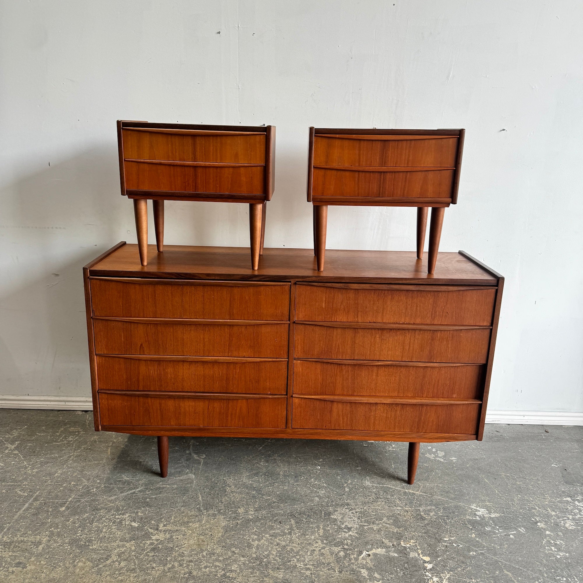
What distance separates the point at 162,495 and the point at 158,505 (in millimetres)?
59

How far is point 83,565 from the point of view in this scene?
1.50 m

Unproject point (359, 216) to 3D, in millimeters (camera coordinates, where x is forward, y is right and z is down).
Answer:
(2180, 308, -341)

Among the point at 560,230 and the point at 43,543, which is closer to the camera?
the point at 43,543

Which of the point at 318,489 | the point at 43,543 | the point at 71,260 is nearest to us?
the point at 43,543

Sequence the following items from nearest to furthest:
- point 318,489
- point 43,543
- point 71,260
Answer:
point 43,543
point 318,489
point 71,260

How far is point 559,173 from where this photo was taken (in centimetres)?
212

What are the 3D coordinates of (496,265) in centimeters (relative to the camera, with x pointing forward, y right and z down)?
(223, 95, -12)

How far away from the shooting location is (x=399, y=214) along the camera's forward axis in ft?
7.13

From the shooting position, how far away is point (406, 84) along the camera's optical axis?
6.67 ft

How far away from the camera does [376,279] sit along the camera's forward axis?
66.7 inches

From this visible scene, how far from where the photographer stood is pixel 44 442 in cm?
214

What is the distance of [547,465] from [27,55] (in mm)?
2814

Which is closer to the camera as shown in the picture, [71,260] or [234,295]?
[234,295]

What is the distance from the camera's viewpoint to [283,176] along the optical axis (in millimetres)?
2131

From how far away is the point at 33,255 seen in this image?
2.24 meters

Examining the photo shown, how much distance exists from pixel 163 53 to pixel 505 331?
1986 mm

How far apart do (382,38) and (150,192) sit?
3.79ft

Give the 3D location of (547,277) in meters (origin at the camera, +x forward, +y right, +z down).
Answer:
(2.25, 1.20, -0.06)

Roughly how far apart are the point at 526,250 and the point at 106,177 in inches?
76.4

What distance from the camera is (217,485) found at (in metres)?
1.89

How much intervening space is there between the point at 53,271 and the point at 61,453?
0.83 m
